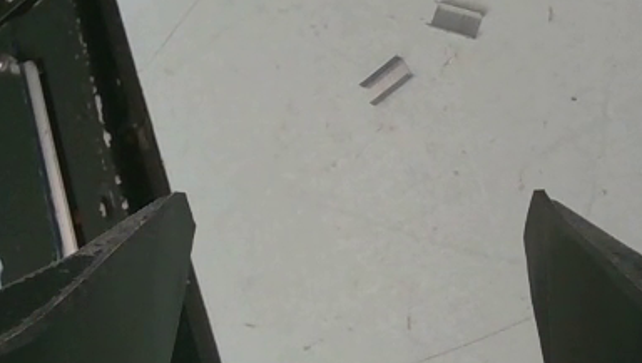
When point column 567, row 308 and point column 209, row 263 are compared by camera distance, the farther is point column 209, row 263.
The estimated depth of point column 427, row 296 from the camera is 35 centimetres.
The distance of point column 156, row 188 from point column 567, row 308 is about 38 centimetres.
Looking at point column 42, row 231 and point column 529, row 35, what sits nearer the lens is point column 529, row 35.
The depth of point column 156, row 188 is 47 centimetres.
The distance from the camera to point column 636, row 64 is 31 centimetres.
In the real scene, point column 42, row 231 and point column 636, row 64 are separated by 38 centimetres, point to point.
